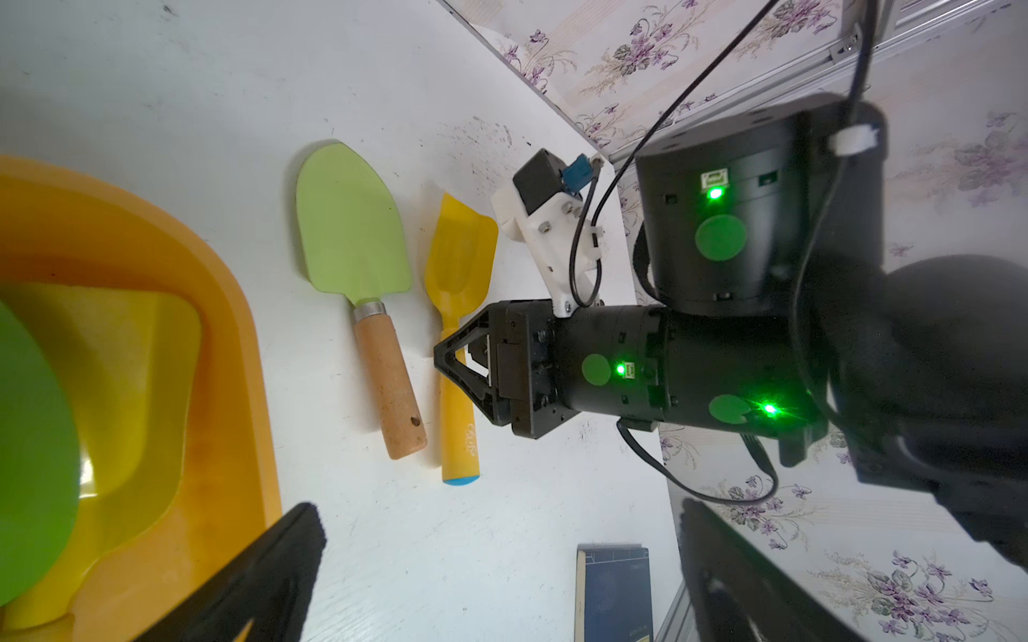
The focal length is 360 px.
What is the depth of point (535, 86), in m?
0.539
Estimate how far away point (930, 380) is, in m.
0.106
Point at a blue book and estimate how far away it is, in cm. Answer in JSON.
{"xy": [612, 580], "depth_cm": 40.5}
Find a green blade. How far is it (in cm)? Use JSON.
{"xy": [351, 230], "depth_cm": 23.3}
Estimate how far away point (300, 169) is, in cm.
22.0
